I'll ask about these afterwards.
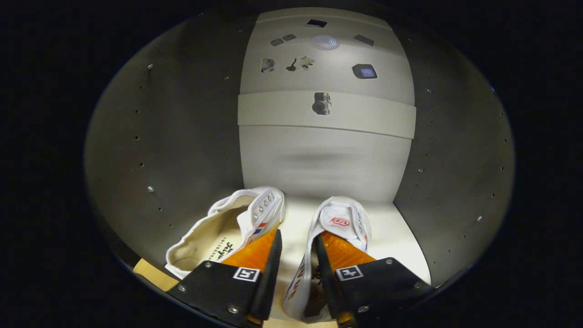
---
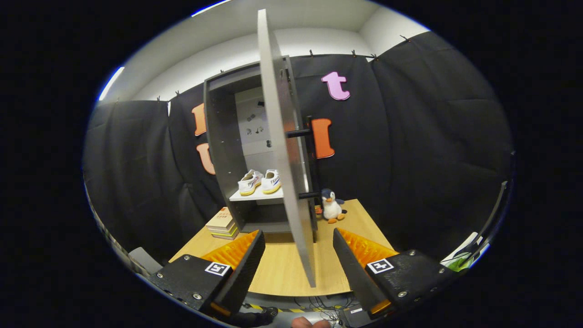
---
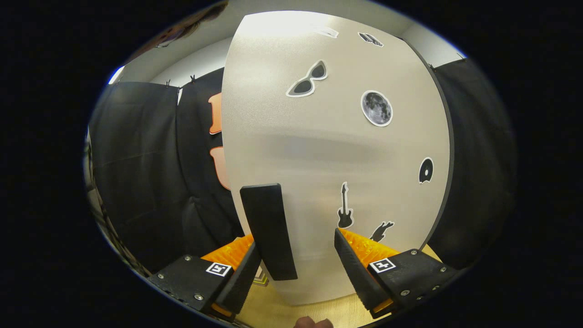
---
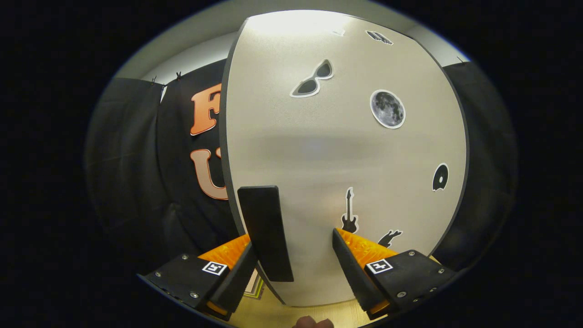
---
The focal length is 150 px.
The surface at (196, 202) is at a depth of 73.3 cm.
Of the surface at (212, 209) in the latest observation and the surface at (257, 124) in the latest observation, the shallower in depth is the surface at (257, 124) in the latest observation.
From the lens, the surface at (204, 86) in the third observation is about 75.0 cm away.
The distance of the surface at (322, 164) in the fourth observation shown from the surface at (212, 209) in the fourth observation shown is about 82.4 cm.
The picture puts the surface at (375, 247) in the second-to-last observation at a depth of 9.5 cm.
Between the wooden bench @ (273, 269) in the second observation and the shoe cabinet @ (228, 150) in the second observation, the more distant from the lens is the shoe cabinet.
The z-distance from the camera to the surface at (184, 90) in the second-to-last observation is 76.0 cm.
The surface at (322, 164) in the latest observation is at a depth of 13.7 cm.
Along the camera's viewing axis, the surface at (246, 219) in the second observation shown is 72.1 cm out.
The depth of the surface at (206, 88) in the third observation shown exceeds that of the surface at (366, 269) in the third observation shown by 68.2 cm.
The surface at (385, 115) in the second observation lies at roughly 87.7 cm from the camera.
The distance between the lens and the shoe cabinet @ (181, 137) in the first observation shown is 14.8 cm.
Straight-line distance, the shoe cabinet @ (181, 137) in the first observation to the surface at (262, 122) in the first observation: 15.0 cm.
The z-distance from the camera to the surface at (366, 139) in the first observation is 23.4 cm.
